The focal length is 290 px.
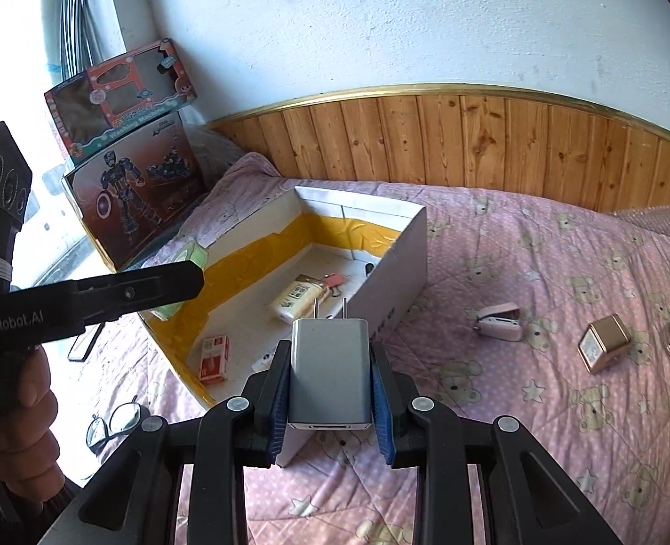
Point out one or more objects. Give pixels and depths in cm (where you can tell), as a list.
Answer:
- gold tin (604, 343)
- grey wall charger (331, 369): 10.1 cm
- pink stapler (498, 322): 29.7 cm

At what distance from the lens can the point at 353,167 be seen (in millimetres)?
696

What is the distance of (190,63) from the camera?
2.229 ft

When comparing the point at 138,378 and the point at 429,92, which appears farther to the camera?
the point at 429,92

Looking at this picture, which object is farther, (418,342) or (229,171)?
(229,171)

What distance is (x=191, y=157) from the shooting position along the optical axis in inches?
33.02

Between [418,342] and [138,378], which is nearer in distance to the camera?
[418,342]

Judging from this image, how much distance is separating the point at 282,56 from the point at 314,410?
0.761 metres

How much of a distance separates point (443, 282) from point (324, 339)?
318 mm

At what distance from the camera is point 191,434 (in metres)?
0.067

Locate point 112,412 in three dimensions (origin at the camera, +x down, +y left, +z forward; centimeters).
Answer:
(21.5, 34.0, 30.8)

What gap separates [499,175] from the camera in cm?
51.6

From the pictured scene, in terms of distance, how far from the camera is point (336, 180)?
749 millimetres

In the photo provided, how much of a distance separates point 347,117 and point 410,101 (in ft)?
0.514

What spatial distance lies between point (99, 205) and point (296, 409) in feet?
2.693

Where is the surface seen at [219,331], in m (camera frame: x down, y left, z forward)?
(0.086, 0.167, 0.393)

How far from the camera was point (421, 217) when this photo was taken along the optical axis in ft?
1.045

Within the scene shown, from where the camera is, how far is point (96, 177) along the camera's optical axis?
549 mm
